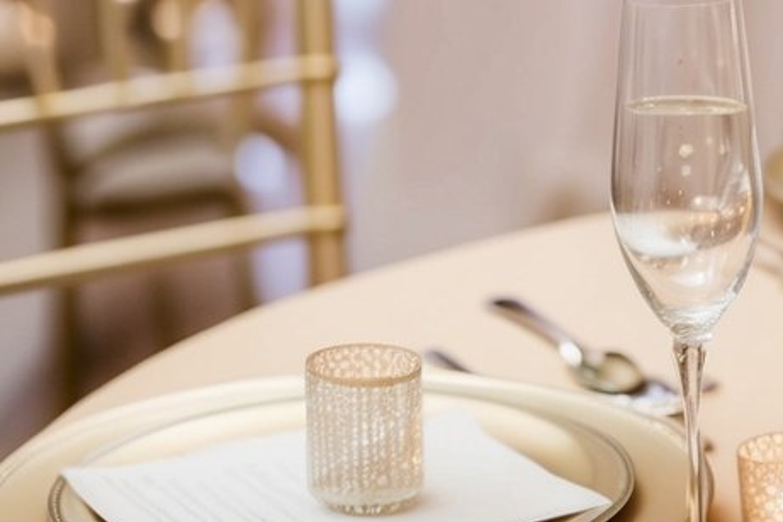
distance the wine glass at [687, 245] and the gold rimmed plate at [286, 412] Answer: roughly 1ft
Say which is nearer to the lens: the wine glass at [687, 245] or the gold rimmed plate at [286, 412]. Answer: the wine glass
